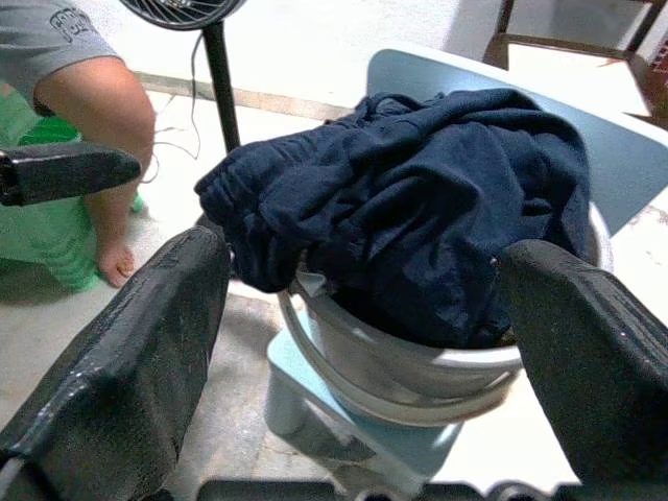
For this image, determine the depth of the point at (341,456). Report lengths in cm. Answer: It's roughly 83.4 centimeters from the lens.
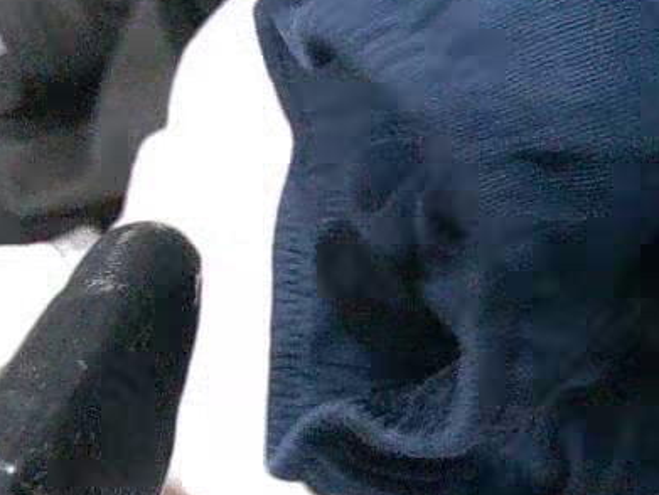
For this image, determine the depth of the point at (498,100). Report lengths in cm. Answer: It's roughly 7.4 centimeters from the lens.
